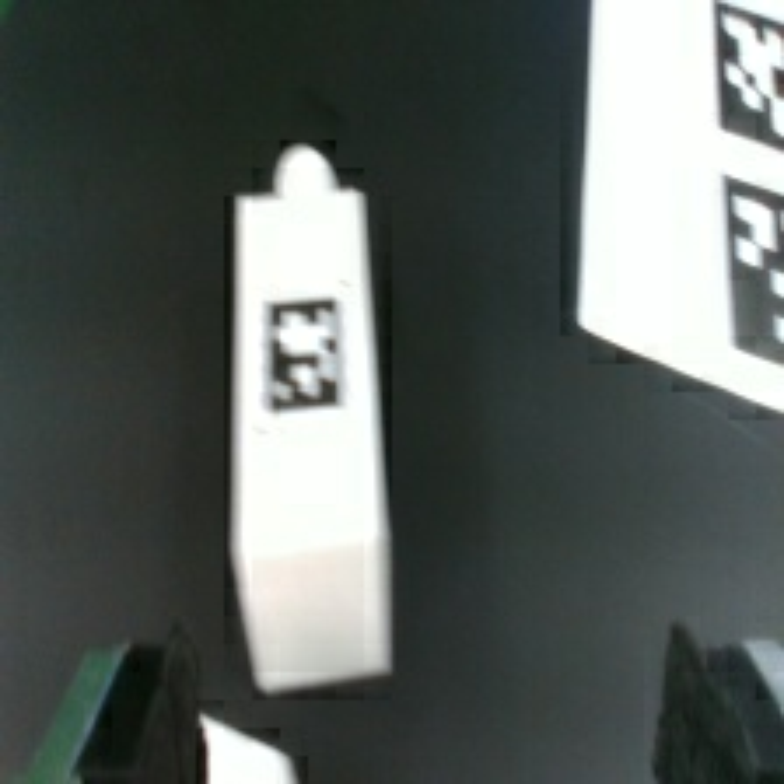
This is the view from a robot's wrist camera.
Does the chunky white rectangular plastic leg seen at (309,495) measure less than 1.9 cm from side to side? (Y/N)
N

